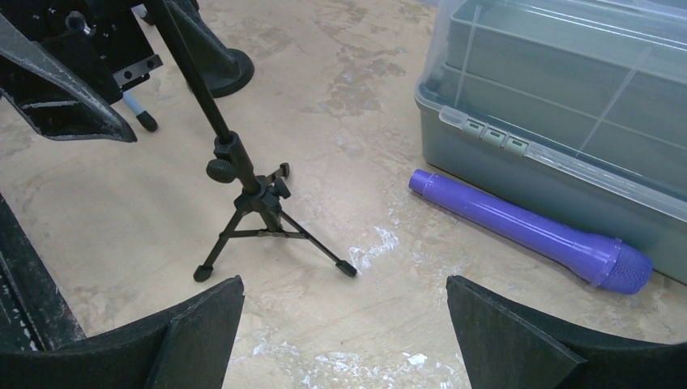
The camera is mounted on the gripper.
How far off is the point at (30, 110) from whoever took this picture, in mm? Number only.
Answer: 214
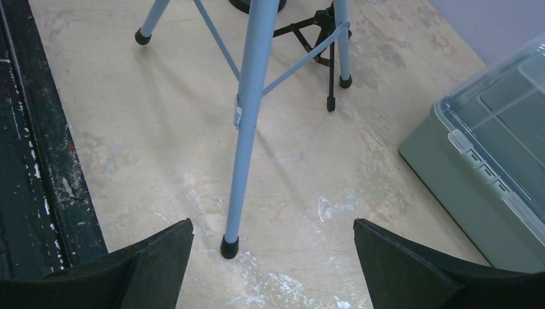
How far off is the point at (300, 105) from whoever took this picture, in mm? Number only.
Answer: 419
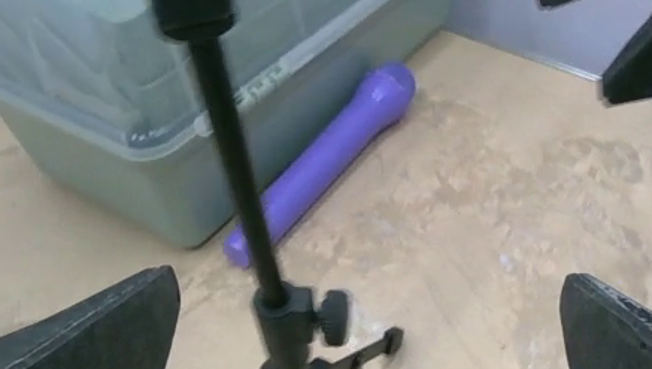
How far off is the point at (214, 102) from whoever took this picture, in mm? Number only.
Answer: 165
